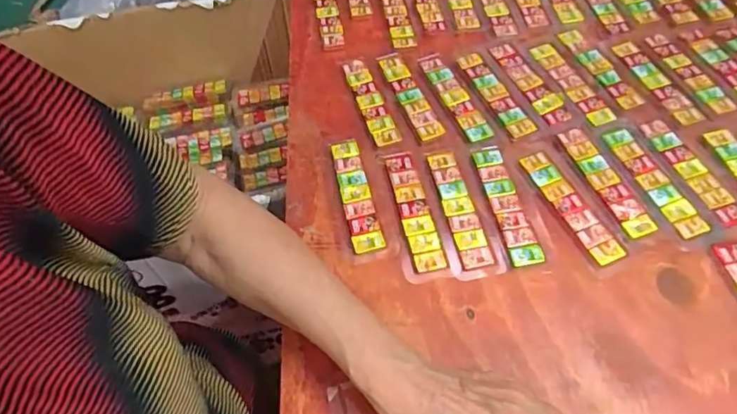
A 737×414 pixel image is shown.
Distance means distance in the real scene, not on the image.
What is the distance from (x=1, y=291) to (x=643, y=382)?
1.302 ft

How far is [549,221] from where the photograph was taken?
443mm

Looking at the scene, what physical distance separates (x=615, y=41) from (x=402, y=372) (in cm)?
43.6

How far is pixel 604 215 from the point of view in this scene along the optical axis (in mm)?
444

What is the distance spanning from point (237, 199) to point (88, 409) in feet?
0.516

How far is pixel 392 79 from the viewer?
0.540 metres

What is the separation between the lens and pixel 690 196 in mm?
452

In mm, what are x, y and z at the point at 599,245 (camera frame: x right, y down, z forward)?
(190, 32, 429)

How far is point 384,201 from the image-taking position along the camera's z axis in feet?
1.523

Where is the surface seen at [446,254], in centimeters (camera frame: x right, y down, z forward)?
(6.4, 3.9, 42.8)

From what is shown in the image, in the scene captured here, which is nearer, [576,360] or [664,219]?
[576,360]

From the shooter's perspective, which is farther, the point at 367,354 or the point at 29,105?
the point at 367,354

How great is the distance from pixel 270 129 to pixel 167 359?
528 mm

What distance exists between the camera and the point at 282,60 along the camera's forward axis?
83.8 centimetres

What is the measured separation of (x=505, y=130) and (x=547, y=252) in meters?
0.133

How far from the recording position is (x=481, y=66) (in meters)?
0.542

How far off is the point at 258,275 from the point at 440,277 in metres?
0.151

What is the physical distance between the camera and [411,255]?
1.403 feet

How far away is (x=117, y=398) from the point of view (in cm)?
26.7

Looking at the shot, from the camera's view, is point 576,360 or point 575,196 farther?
point 575,196

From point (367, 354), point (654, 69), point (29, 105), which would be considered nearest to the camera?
point (29, 105)

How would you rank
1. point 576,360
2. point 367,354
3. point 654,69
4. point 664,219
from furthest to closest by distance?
point 654,69
point 664,219
point 576,360
point 367,354

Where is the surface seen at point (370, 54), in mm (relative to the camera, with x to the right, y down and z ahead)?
(3, -165, 559)
